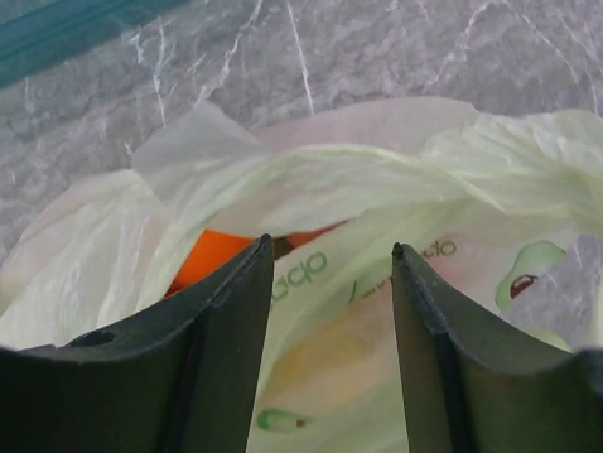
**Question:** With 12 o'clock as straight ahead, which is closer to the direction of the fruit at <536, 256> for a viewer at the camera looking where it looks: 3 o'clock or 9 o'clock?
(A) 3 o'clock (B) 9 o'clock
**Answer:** A

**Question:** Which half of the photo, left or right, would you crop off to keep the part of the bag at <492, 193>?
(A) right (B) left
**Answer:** B

